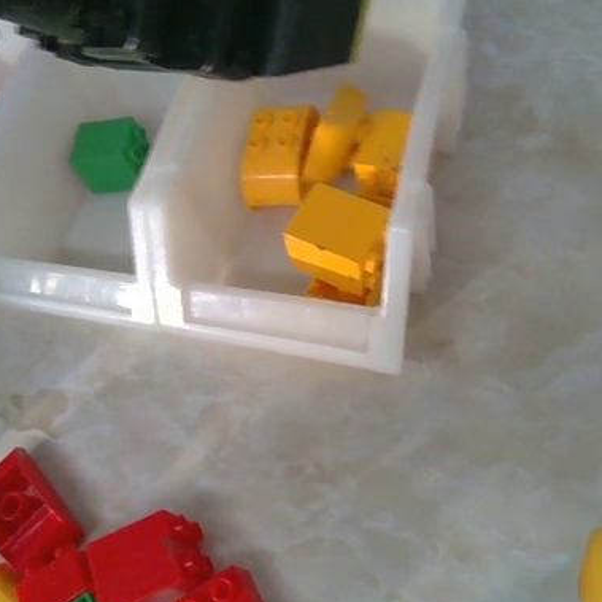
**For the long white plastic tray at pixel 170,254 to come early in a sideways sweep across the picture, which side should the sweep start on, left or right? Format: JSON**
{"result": "left"}

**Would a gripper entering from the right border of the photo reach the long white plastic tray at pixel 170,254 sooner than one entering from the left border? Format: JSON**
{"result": "no"}

